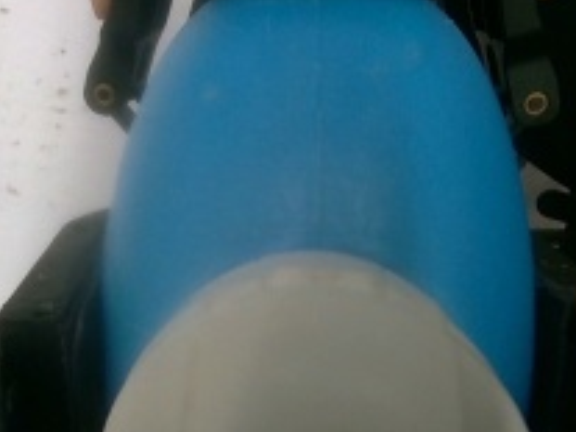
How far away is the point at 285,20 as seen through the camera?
2.83 inches

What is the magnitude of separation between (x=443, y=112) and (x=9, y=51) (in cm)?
32.2

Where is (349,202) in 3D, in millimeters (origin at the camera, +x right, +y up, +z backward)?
(6, 1, -65)

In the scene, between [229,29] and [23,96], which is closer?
[229,29]

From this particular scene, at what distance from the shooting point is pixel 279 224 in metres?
0.064

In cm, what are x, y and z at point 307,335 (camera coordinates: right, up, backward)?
(0.2, -1.1, -5.6)

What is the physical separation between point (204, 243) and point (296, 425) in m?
0.022

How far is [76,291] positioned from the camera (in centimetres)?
7.4

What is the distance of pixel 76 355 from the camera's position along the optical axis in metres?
0.071

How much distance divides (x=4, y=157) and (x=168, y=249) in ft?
1.001

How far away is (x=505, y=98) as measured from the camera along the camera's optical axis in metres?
0.138

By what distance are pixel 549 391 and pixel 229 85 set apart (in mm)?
54

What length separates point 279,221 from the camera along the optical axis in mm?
64

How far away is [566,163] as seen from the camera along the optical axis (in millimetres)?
479

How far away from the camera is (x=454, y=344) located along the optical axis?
0.059m

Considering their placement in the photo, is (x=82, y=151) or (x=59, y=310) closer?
(x=59, y=310)
